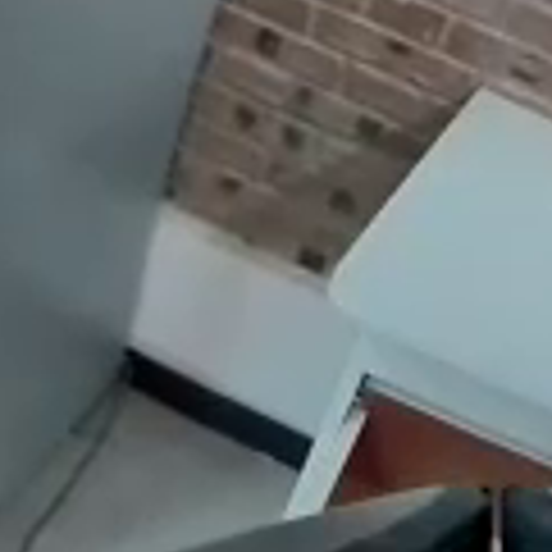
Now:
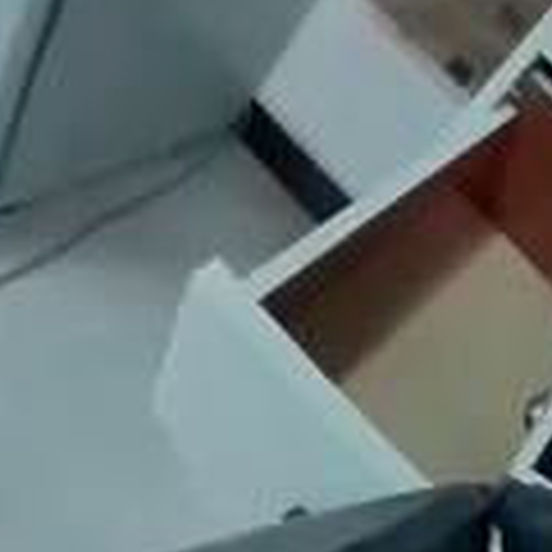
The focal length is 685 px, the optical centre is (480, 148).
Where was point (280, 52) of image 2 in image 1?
[137, 291]
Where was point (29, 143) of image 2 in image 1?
out of view
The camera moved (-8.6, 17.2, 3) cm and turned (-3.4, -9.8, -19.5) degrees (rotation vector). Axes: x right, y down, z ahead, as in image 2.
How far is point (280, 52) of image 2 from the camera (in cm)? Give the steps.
Match in image 1: (137, 291)
Lens distortion: too large to triangulate
Depth by eye ≈ 114.0 cm
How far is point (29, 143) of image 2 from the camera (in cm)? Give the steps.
Match in image 1: out of view, so can't triangulate
Depth by eye ≈ 73.3 cm
